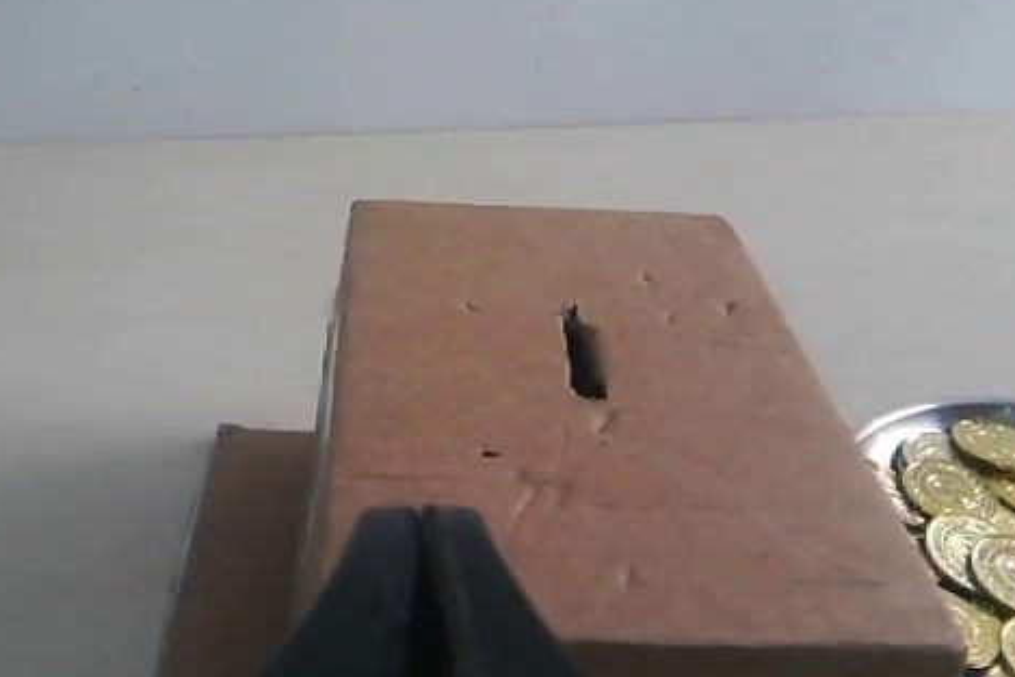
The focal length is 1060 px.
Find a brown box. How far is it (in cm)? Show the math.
Location: (654, 457)
Opposite edges: (334, 330), (951, 626)
Apparent size = sqrt((951 - 334)^2 + (626 - 330)^2) = 684 px
Physical size: about 16.6 cm
Distance = focal length * physical size / apparent size = 1060 * 16.6 / 684 = 25.7 cm
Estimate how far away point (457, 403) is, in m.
0.274
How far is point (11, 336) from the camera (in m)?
0.476
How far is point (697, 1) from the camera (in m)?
0.690
